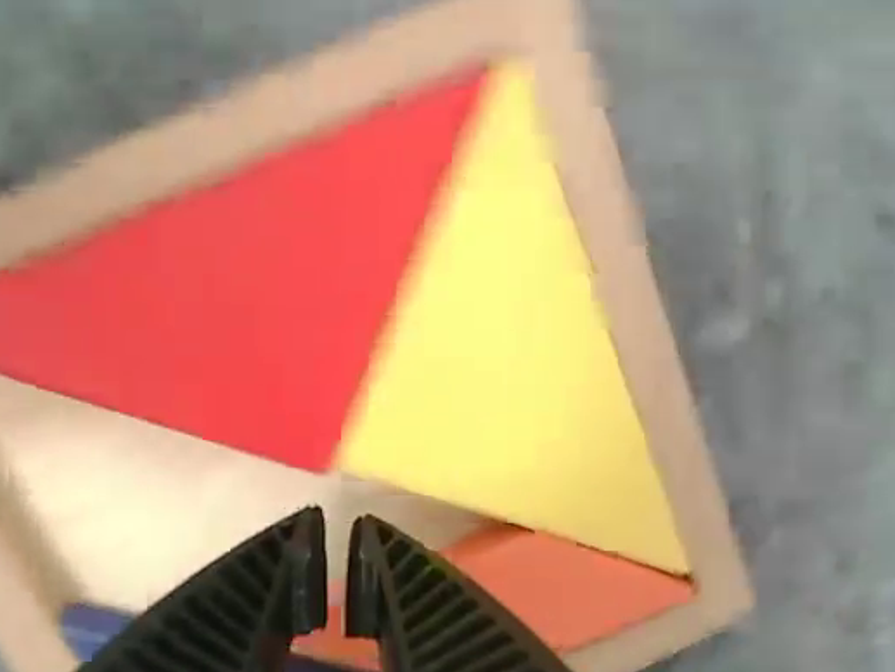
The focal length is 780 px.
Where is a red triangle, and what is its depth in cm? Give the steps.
Pixel: (220, 316)
Endpoints: (182, 195), (299, 465)
Span in pixels = sqrt((299 - 182)^2 + (465 - 195)^2) = 294 px
Actual span: about 4.6 cm
Depth = focal length * actual span / span in pixels = 780 * 4.6 / 294 = 12.2 cm
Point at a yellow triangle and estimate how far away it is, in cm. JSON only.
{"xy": [494, 411], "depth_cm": 13.3}
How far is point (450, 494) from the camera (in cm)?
13.5
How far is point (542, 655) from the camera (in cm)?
9.4
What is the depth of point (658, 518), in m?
0.143
